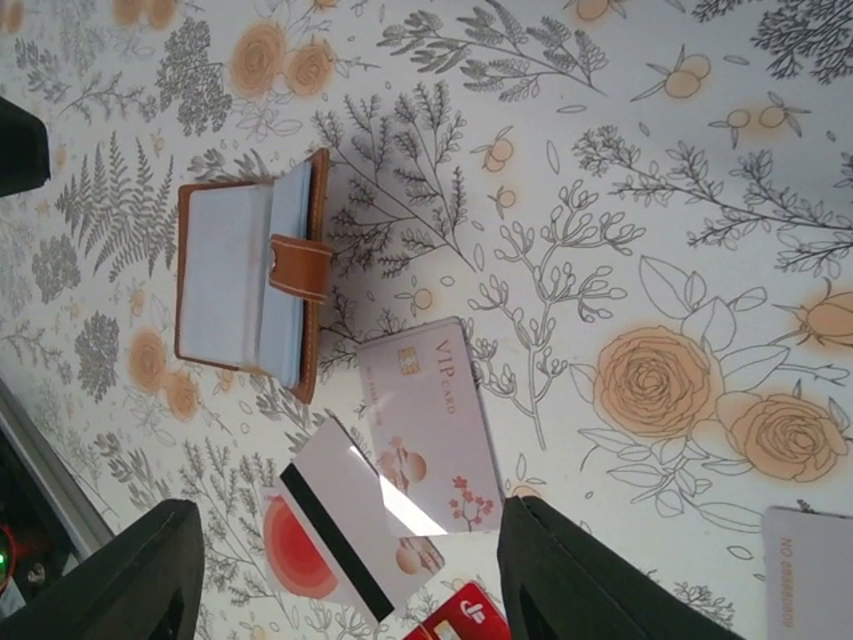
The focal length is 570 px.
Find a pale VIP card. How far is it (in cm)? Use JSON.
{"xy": [436, 466], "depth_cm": 24.5}
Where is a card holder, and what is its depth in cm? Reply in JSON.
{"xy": [299, 256], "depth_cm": 21.5}
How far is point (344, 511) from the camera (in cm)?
27.5
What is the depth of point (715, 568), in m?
0.188
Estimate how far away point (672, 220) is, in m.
0.198
